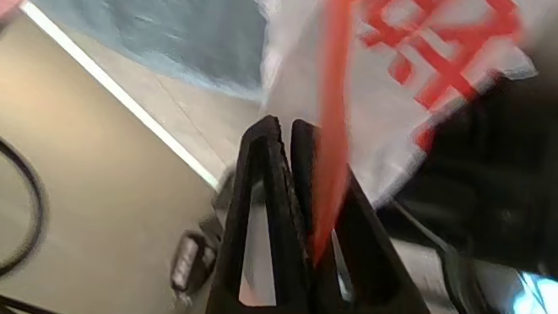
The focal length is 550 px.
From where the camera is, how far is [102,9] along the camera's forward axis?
0.265 metres

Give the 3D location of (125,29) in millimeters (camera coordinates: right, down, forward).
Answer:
(-79, -65, 272)

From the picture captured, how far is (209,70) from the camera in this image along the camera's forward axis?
0.921 ft

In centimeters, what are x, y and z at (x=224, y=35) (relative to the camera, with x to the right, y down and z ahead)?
(-2.9, -6.2, 27.6)

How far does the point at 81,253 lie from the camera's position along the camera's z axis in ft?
3.877

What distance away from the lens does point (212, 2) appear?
0.270 m

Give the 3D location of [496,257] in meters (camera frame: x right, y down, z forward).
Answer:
(0.152, 0.071, 0.391)

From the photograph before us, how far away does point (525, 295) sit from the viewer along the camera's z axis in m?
0.406

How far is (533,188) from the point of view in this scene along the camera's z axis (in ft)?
1.340

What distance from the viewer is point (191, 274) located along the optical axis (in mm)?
493

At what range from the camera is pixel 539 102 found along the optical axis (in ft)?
1.914

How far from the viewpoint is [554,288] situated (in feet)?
1.243
